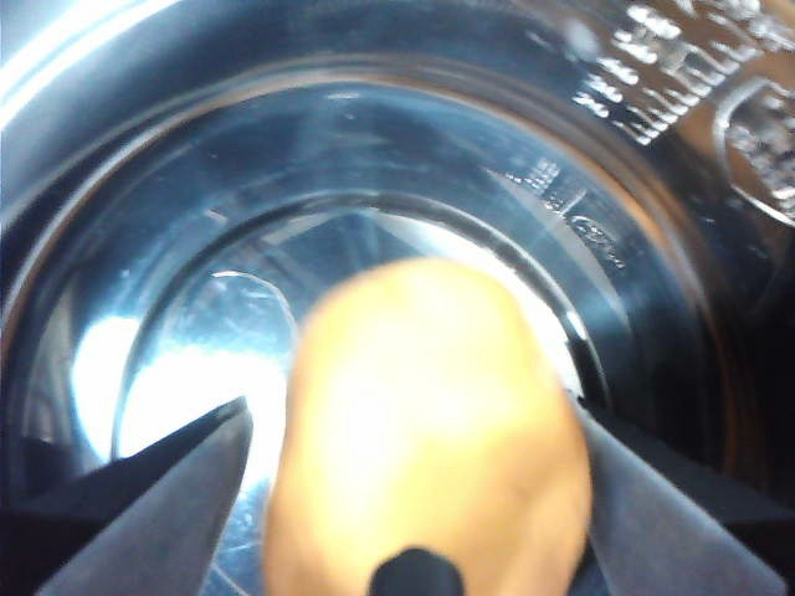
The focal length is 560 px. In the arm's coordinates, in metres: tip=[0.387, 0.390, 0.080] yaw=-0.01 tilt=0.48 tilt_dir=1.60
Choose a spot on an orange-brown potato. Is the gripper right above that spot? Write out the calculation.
Orange-brown potato: pixel (429, 421)
Where the gripper would land: (406, 404)
Error right in the image: about 0.004 m
Error up in the image: about 0.001 m
Image right, in the arm's axes = (cos(yaw), sin(yaw)) = (cos(-0.01), sin(-0.01)) = (1.000, -0.010)
Image up, in the arm's axes = (-sin(yaw), cos(yaw)) = (0.010, 1.000)
Move = error right * image right + error up * image up = 0.004 * (1.000, -0.010) + 0.001 * (0.010, 1.000) = (0.004, 0.001) m
Goal = tip + move = (0.387, 0.390) + (0.004, 0.001) = (0.391, 0.391) m
Distance to move = sqrt(0.004^2 + 0.001^2) = 0.004 m
Lined up (within 0.02 m)? 0.004 < 0.02, so yes
